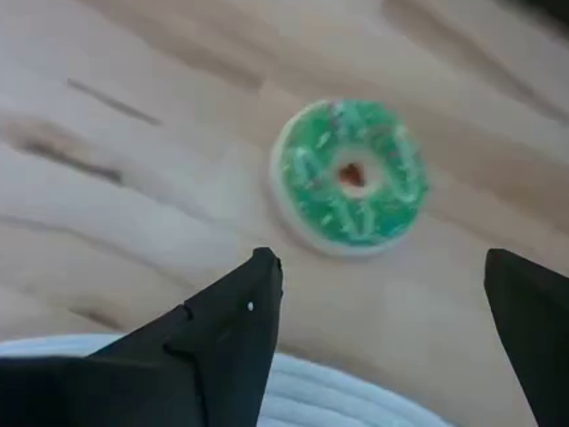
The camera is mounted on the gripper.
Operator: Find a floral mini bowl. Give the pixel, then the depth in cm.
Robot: No floral mini bowl visible
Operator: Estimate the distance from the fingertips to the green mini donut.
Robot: 3.0 cm
